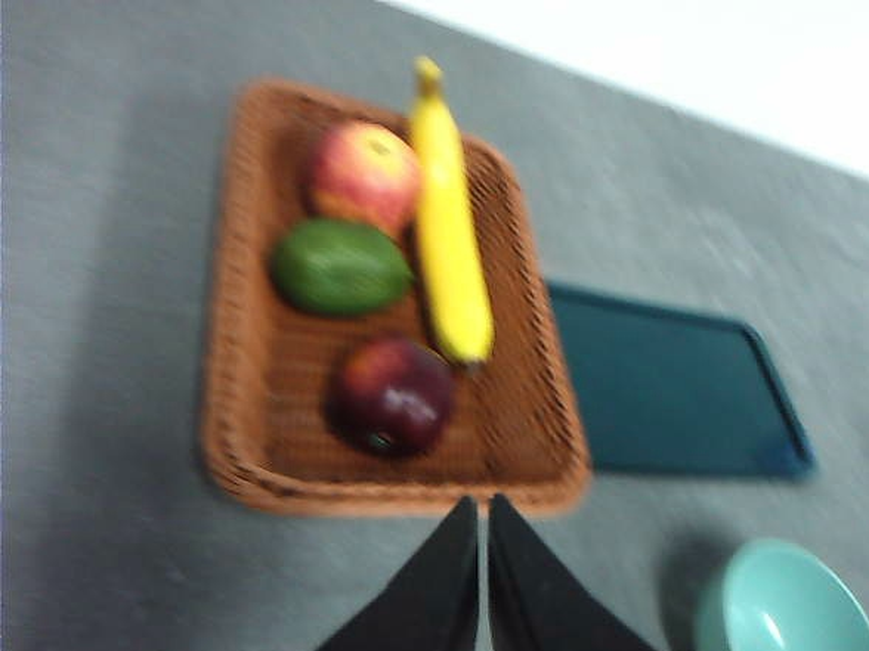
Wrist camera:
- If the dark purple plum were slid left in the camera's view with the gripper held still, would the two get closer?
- No.
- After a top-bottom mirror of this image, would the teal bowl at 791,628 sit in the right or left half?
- Right.
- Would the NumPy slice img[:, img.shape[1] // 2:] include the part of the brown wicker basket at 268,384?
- No.
